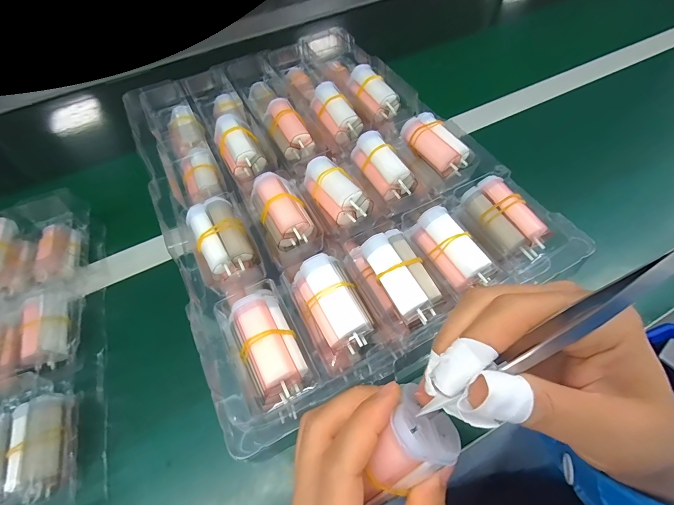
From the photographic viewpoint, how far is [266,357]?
7.99 inches

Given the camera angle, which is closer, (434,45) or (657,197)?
(657,197)

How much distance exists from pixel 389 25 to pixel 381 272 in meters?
1.90

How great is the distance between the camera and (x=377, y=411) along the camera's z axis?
148 millimetres

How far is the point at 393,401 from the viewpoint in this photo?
151 mm

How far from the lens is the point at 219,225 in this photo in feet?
0.84

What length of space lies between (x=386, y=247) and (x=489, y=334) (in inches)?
4.53

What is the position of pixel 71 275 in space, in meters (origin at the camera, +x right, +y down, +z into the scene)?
(-0.266, 0.023, 0.328)

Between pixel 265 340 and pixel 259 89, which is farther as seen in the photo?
pixel 259 89

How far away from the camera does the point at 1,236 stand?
12.77 inches

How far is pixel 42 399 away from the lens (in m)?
0.25

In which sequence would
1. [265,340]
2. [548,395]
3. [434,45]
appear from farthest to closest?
[434,45] → [265,340] → [548,395]

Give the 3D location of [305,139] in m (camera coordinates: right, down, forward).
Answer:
(-0.030, -0.109, 0.315)

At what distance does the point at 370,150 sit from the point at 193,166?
18.8 cm

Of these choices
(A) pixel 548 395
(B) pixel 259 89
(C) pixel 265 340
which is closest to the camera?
(A) pixel 548 395

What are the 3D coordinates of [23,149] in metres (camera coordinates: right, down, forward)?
(-0.918, -0.303, 0.959)

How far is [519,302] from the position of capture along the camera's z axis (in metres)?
0.13

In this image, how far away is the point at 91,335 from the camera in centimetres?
31.8

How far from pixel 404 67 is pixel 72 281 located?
200.9 centimetres

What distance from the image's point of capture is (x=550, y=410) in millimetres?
121

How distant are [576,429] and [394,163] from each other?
0.22m

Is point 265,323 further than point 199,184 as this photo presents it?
No

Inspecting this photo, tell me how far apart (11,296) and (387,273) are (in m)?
0.37
